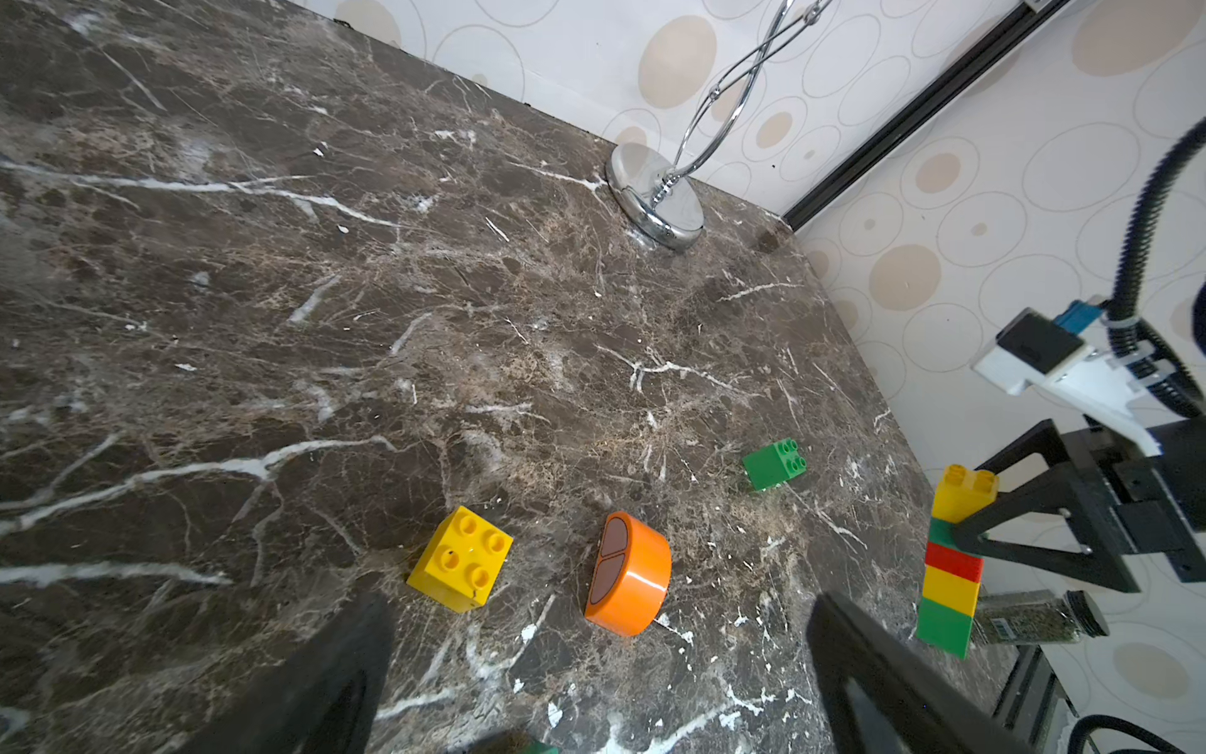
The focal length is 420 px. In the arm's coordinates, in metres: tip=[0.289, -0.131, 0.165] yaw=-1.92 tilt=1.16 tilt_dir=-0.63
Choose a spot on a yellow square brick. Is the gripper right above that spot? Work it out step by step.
Yellow square brick: pixel (460, 558)
Going straight down, the gripper lands at: (425, 657)
Gap right in the picture ≈ -0.002 m
Gap up in the picture ≈ 0.033 m
Picture right, in the arm's axes = (cos(yaw), sin(yaw)) = (cos(-1.92), sin(-1.92)) = (-0.342, -0.940)
Picture up, in the arm's axes = (-sin(yaw), cos(yaw)) = (0.940, -0.342)
Move = gap right × picture right + gap up × picture up = -0.002 × (-0.342, -0.940) + 0.033 × (0.940, -0.342) = (0.032, -0.009) m
Target = tip + move = (0.289, -0.131) + (0.032, -0.009) = (0.321, -0.140) m
Length of the move = √(0.032² + (-0.009)²) = 0.033 m
Lined up (within 0.02 m)? 0.033 ≥ 0.02, so no
